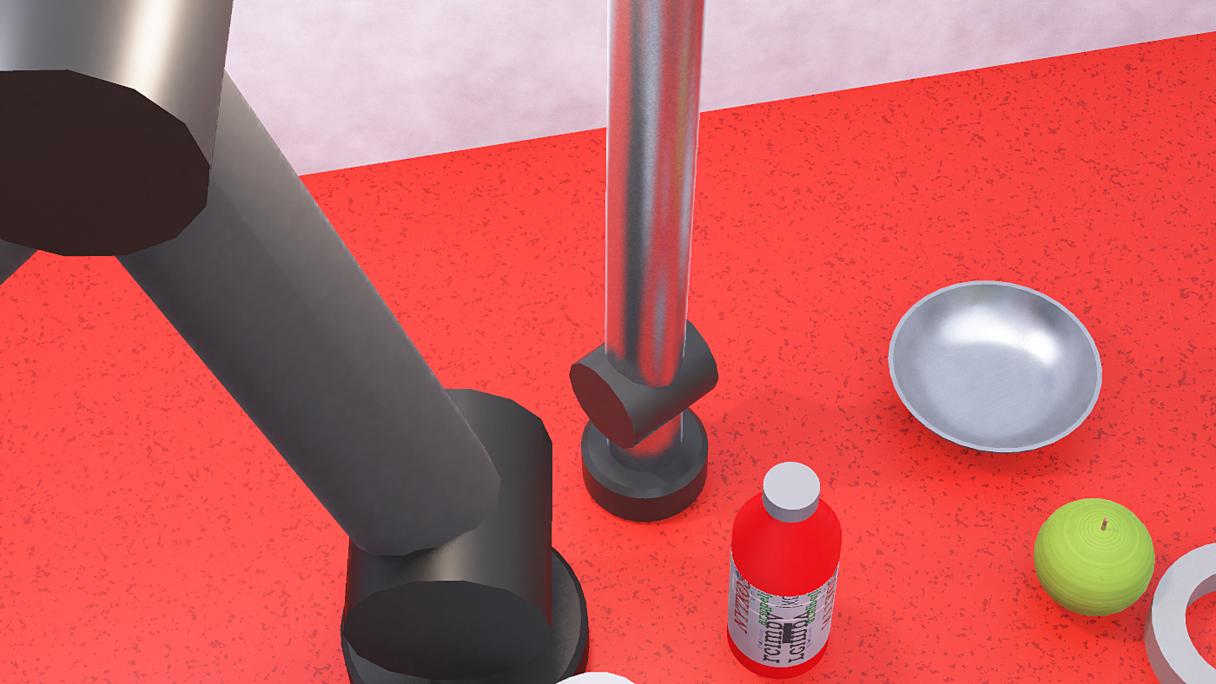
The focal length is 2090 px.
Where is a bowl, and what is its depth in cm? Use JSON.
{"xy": [994, 366], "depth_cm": 134.2}
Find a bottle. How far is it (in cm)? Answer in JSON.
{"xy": [783, 575], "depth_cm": 112.5}
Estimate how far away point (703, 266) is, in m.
1.401
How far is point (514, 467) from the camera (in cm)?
110.7
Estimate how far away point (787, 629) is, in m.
1.170
